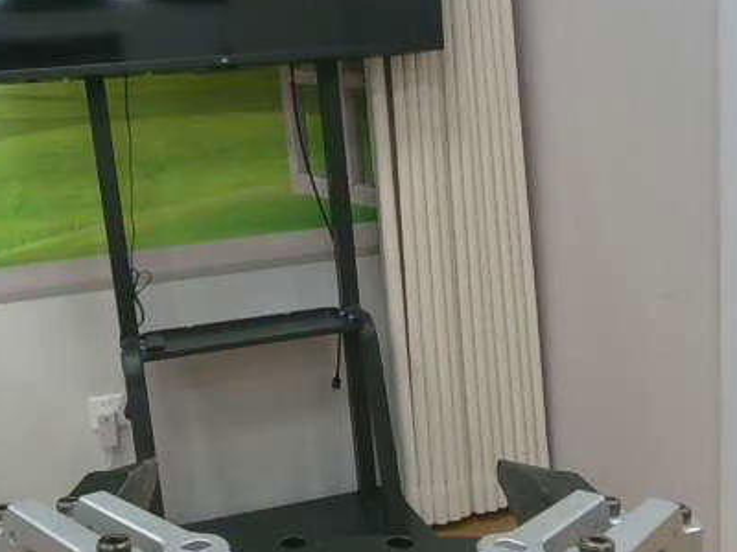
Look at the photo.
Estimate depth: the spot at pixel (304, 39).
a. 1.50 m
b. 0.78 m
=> a
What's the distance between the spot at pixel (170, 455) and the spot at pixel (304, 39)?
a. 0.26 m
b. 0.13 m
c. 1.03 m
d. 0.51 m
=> c
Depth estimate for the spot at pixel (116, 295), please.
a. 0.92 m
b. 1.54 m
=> b
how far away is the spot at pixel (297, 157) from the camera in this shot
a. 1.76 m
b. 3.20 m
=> a
